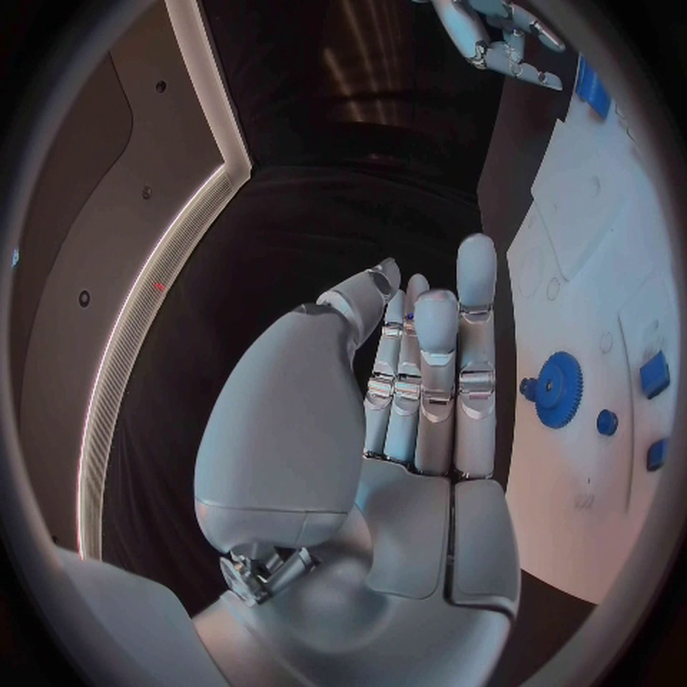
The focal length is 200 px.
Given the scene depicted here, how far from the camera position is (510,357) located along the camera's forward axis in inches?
9.73

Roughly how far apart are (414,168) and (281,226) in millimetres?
823

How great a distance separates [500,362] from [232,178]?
166.2cm

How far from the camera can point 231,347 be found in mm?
720

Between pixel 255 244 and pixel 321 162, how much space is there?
25.77 inches

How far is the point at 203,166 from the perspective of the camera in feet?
2.860

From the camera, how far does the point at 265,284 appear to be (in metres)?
0.801

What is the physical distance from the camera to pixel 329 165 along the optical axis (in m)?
1.077

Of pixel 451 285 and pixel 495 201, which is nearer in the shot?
pixel 495 201

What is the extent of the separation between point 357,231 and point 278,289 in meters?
0.413

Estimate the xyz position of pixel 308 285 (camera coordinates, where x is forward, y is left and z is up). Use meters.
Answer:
(0.774, 0.156, 0.192)

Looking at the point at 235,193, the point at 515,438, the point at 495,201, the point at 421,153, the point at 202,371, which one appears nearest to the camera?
the point at 515,438

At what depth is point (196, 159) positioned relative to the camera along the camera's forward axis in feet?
2.660

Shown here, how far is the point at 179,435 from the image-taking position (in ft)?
2.002

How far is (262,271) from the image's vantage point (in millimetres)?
827

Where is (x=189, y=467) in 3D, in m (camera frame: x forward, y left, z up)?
(0.569, 0.622, -0.388)

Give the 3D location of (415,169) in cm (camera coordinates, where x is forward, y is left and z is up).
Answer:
(95.7, -41.1, 83.9)

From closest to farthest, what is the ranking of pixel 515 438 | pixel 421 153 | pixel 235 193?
pixel 515 438 < pixel 421 153 < pixel 235 193

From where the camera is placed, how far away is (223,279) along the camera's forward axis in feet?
2.758

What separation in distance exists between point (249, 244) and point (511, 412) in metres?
1.125

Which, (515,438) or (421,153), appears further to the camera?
(421,153)

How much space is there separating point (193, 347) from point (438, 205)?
133.8 centimetres

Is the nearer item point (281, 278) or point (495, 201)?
point (495, 201)
